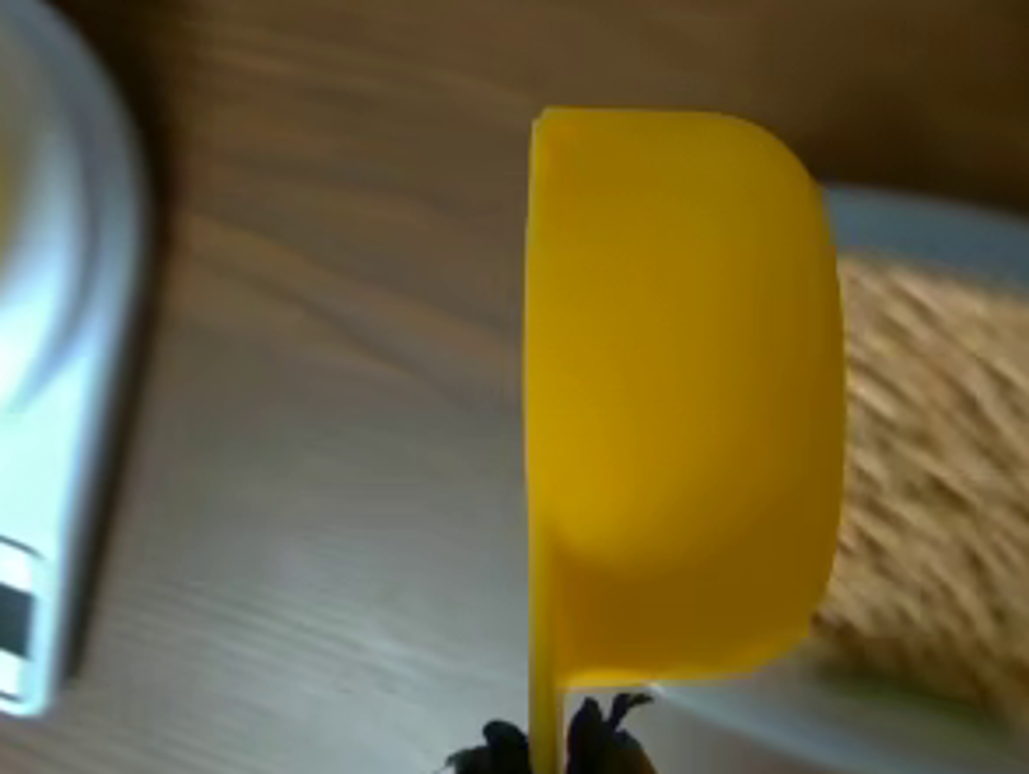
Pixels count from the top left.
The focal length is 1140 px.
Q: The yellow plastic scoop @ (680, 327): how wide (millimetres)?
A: Something like 29 mm.
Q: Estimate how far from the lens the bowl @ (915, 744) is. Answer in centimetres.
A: Around 25.0 cm.
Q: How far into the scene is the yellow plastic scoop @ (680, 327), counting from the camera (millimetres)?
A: About 101 mm from the camera.
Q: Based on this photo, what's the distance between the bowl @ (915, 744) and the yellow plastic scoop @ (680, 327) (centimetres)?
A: Somewhere around 18.3 cm.
